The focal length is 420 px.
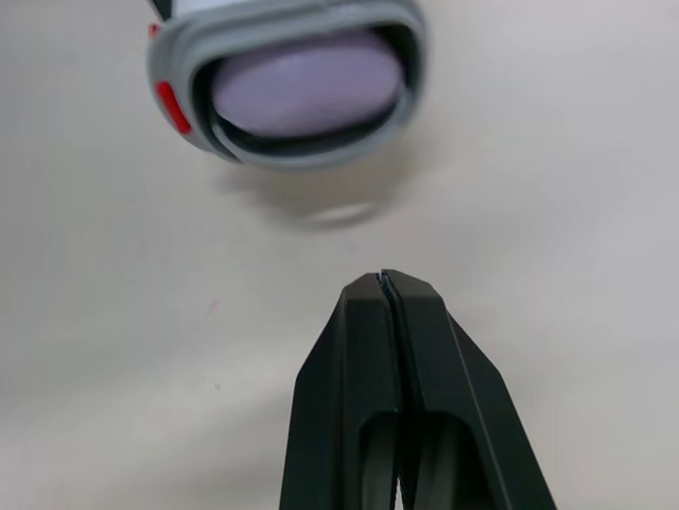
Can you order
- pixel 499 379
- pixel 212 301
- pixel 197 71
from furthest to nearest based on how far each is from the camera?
pixel 212 301, pixel 197 71, pixel 499 379

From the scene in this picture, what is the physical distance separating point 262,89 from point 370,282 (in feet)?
0.192

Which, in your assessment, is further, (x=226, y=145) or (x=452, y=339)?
(x=226, y=145)

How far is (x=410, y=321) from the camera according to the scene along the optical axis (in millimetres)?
69

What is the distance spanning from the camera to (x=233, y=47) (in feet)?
0.324

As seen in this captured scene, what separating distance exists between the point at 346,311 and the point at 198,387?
82 millimetres

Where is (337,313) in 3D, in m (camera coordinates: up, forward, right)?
(-0.011, 0.075, -0.001)

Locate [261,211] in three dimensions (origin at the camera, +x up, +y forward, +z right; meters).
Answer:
(0.017, 0.160, -0.031)

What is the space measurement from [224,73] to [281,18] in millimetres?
20

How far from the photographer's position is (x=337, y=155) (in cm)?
12.2

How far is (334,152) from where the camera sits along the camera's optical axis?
12.1 cm

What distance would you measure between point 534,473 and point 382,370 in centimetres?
2.4

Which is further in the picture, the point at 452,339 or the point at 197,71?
the point at 197,71

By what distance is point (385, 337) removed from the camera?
0.220 feet

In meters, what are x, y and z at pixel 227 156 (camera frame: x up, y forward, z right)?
(0.030, 0.127, -0.035)

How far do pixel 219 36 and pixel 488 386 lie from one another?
0.096 meters

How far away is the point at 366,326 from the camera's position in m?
0.069

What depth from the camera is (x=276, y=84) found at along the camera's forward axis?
0.106 m

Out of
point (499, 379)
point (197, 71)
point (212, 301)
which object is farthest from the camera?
point (212, 301)

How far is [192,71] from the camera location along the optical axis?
0.102 meters

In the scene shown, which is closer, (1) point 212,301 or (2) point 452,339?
(2) point 452,339

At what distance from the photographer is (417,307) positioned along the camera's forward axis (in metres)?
0.073
